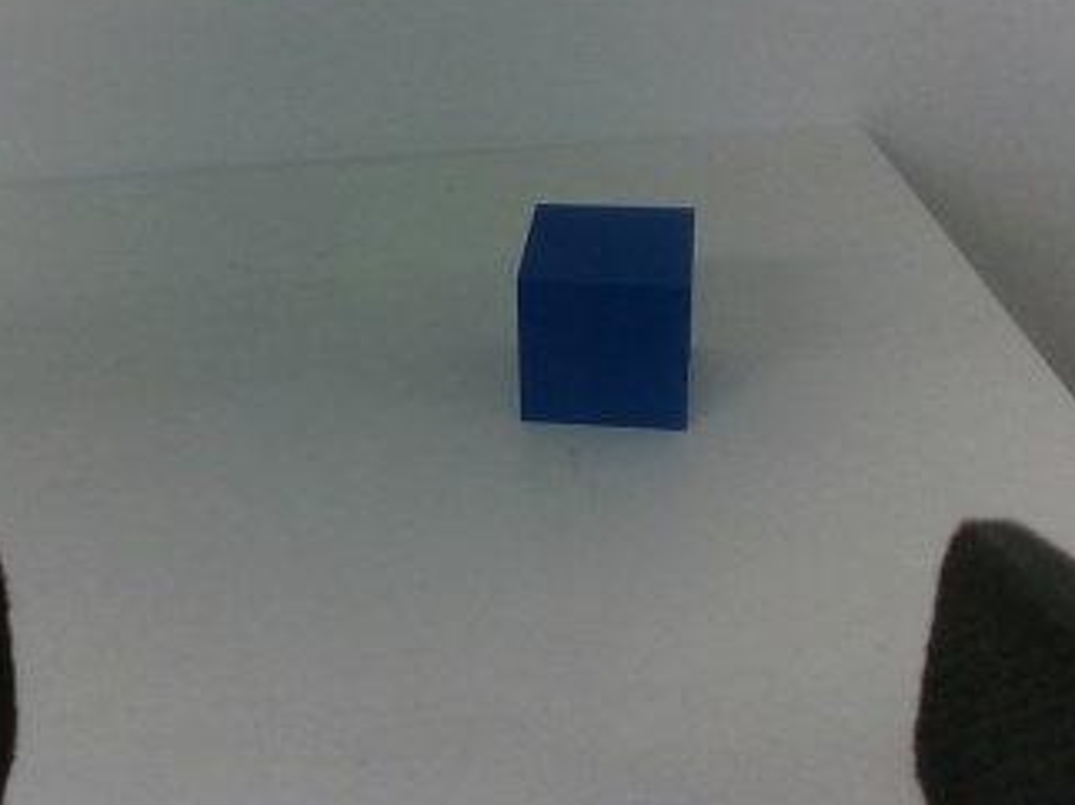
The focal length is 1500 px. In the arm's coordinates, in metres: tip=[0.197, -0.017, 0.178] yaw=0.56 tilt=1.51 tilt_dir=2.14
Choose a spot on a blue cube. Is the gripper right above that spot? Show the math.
Blue cube: at (605, 262)
Going straight down, the gripper lands: below the picture
Gap right in the picture ~ 0.049 m
Gap up in the picture ~ 0.314 m
Picture right, in the arm's axes = (cos(yaw), sin(yaw)) = (cos(0.56), sin(0.56)) = (0.847, 0.531)
Picture up, in the arm's axes = (-sin(yaw), cos(yaw)) = (-0.531, 0.847)
Move = gap right * picture right + gap up * picture up = 0.049 * (0.847, 0.531) + 0.314 * (-0.531, 0.847) = (-0.125, 0.292) m
New position = tip + move = (0.197, -0.017) + (-0.125, 0.292) = (0.072, 0.275) m
Distance to move = sqrt((-0.125)**2 + 0.292**2) = 0.318 m
Lined up (within 0.02 m)? 0.318 >= 0.02, so no
